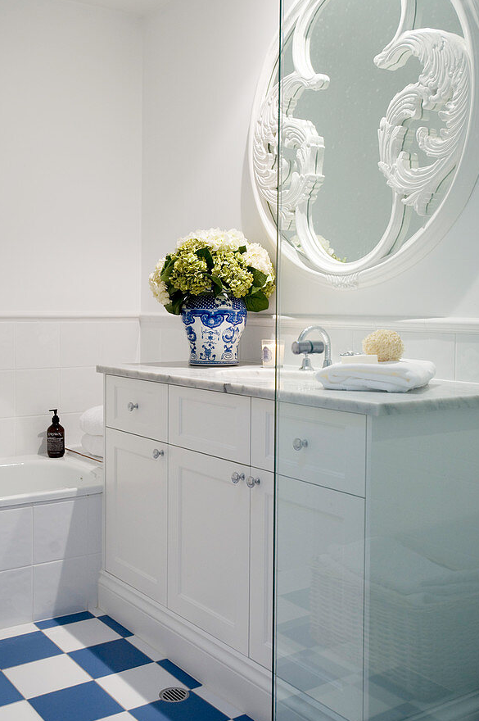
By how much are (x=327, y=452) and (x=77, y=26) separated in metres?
2.86

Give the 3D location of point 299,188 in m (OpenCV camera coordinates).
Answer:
(0.09, -0.25, 1.04)

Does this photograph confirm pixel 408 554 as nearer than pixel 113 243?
Yes

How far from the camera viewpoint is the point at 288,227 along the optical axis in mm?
1030

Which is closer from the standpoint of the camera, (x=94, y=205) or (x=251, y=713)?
(x=251, y=713)

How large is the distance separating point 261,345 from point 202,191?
0.77m

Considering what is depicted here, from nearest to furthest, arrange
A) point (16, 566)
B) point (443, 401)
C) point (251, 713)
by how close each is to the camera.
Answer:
point (443, 401) < point (251, 713) < point (16, 566)

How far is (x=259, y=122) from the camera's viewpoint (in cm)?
263

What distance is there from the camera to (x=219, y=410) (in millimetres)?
2013

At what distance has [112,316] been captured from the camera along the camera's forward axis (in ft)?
11.0

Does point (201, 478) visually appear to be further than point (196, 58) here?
No

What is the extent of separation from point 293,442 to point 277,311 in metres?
0.20

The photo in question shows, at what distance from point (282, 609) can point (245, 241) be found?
1.61 metres

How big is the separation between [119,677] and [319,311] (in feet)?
5.09

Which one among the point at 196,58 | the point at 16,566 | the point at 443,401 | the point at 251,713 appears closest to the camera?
the point at 443,401

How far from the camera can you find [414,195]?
2.94ft

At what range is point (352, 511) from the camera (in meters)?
0.95

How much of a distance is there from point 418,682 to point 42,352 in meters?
2.51

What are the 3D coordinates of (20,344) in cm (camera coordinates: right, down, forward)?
(-96, -7, 307)

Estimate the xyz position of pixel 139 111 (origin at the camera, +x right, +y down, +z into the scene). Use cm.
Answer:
(-48, -120, 340)

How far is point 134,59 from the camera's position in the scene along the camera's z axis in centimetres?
336

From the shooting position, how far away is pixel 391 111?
3.01 ft

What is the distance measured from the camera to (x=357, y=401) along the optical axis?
0.91 meters
